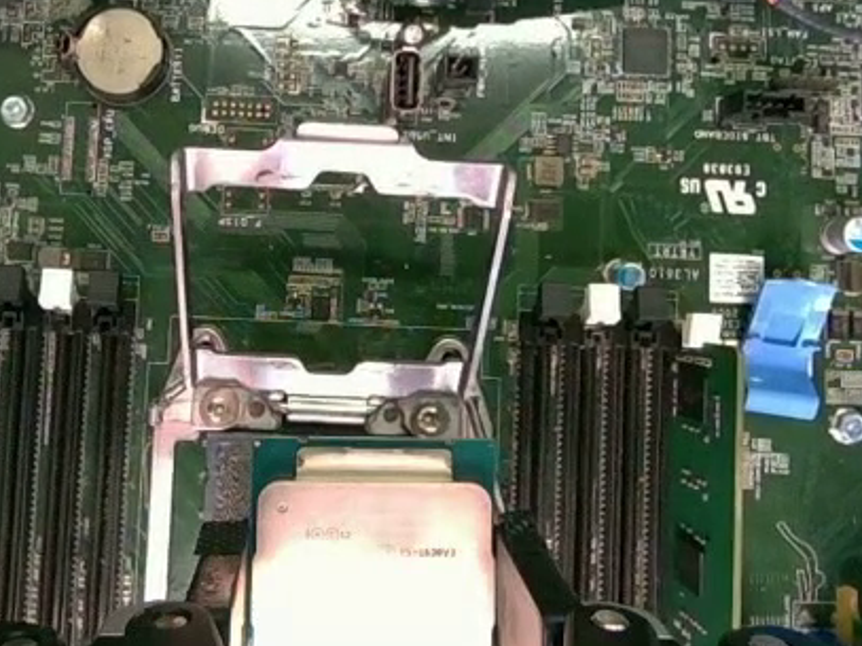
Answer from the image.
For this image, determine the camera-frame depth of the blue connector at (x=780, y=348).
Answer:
around 18.9 cm
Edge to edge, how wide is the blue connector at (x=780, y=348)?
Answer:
around 1.6 cm
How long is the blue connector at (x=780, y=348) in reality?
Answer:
around 3.0 cm
